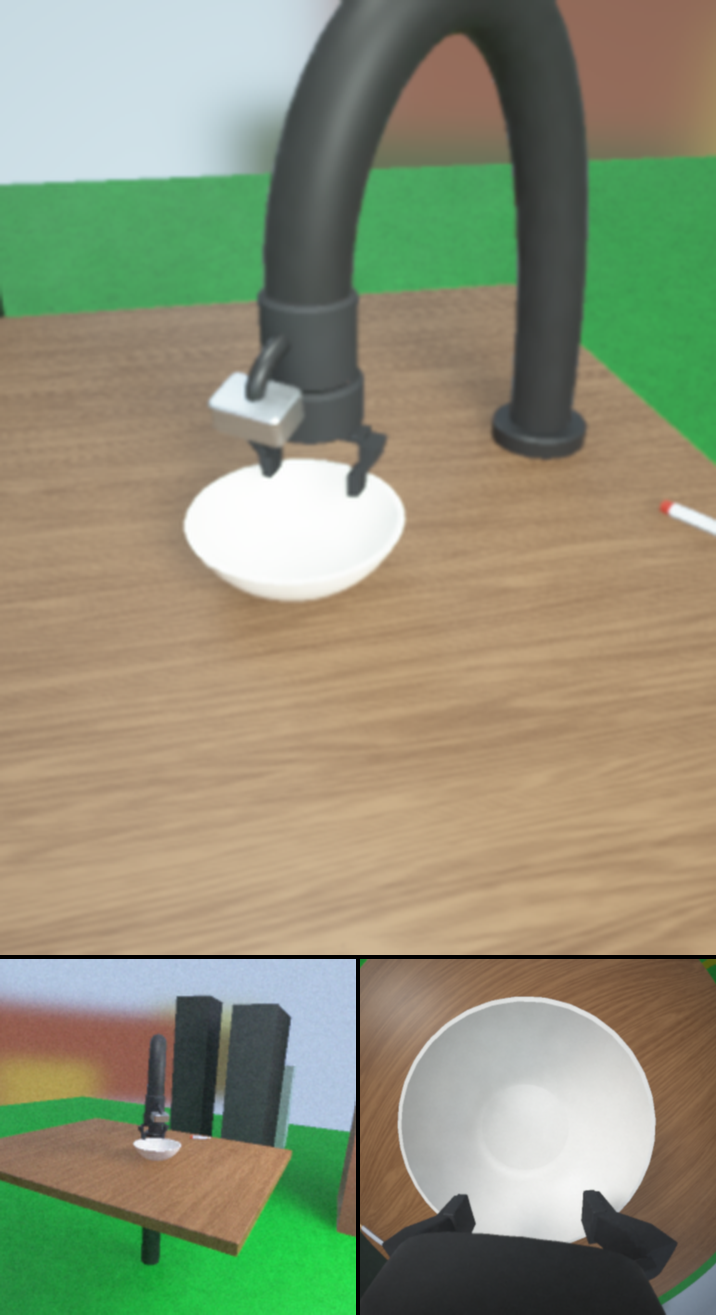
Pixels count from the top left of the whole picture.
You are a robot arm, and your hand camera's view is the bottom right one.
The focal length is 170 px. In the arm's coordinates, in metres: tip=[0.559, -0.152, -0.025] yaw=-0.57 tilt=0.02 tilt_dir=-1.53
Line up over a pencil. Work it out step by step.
Pencil: at (374, 1235)
Going straight down, the gripper lands at: (528, 1169)
Gap right in the picture ≈ -0.282 m
Gap up in the picture ≈ -0.129 m
Picture right, in the arm's axes = (cos(yaw), sin(yaw)) = (cos(-0.57), sin(-0.57)) = (0.842, -0.540)
Picture up, in the arm's axes = (-sin(yaw), cos(yaw)) = (0.540, 0.842)
Move = gap right · picture right + gap up · picture up = -0.282 · (0.842, -0.540) + (-0.129) · (0.540, 0.842) = (-0.307, 0.044) m
Target = tip + move = (0.559, -0.152) + (-0.307, 0.044) = (0.252, -0.108) m
Length of the move = √((-0.307)² + 0.044²) = 0.310 m
Lined up before the move (within 0.02 m)? 0.310 ≥ 0.02, so no
